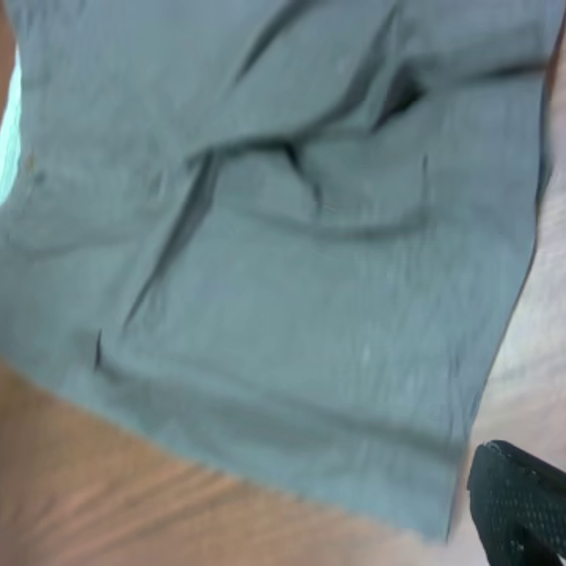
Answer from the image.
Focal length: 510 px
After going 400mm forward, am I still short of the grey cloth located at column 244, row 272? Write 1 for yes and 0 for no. 0
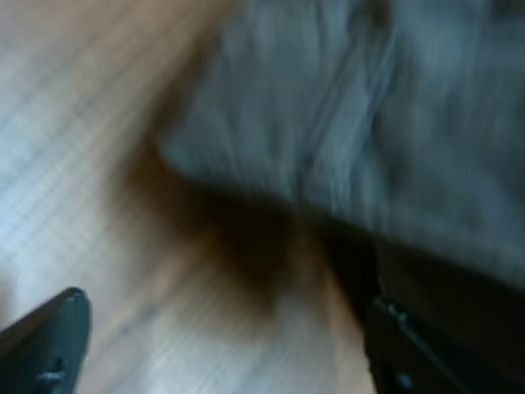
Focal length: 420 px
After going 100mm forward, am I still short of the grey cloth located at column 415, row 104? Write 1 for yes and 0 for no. 0
